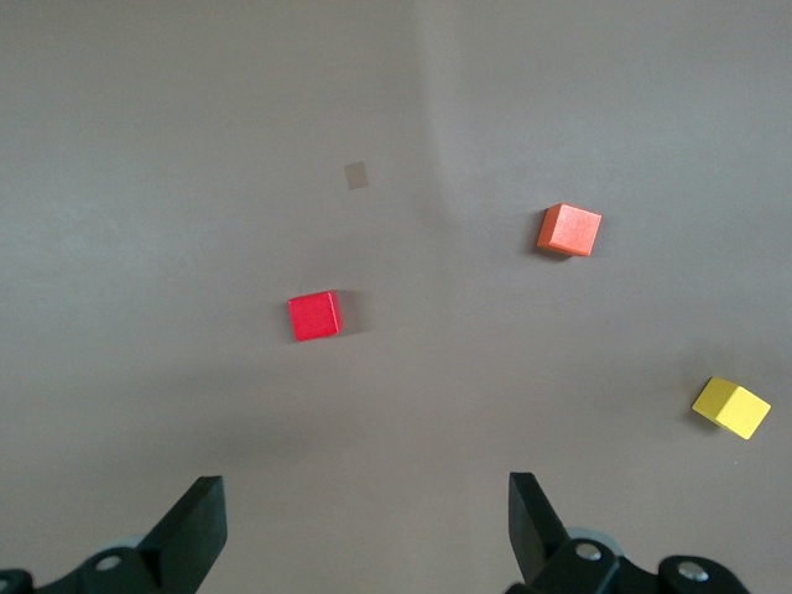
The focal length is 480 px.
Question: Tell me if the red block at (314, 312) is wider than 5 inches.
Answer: no

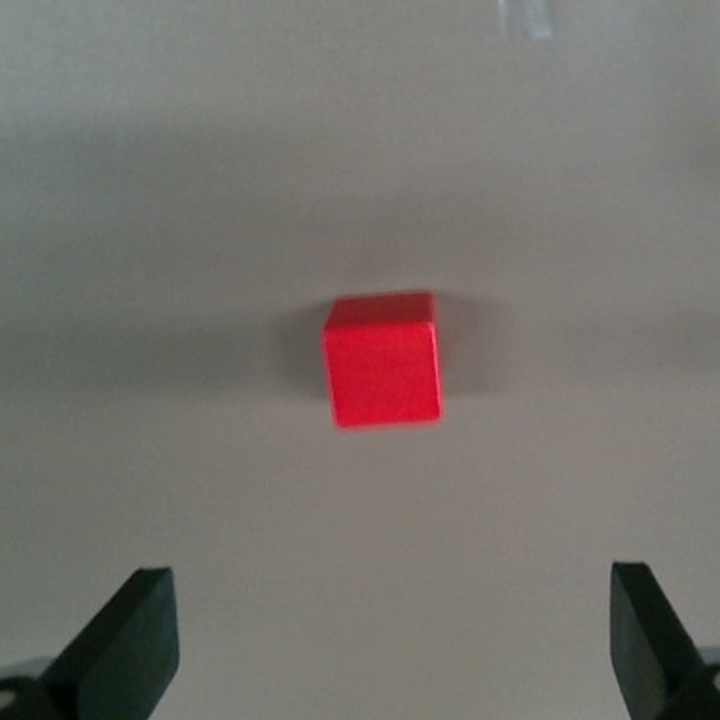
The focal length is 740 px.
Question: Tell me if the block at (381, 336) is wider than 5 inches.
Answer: no

